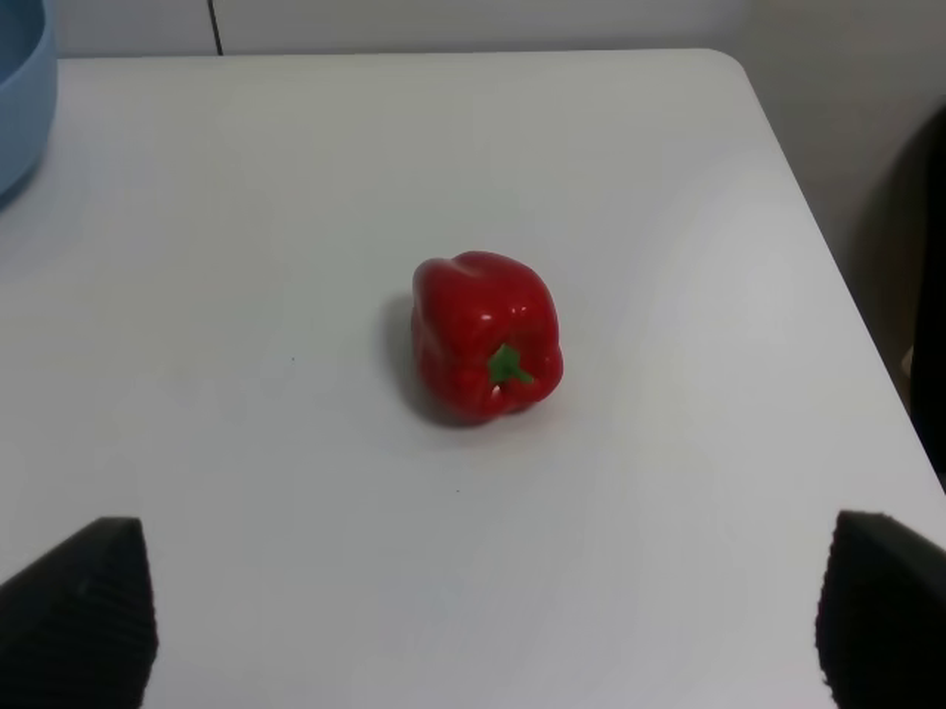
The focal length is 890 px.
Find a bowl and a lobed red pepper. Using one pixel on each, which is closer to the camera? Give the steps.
Bowl: pixel (24, 117), depth ≈ 47.7 cm
Lobed red pepper: pixel (484, 321), depth ≈ 41.5 cm
Compare the depths: 41.5 < 47.7
Answer: lobed red pepper
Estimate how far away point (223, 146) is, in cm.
58.1
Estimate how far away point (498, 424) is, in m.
0.455
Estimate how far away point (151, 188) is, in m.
0.553
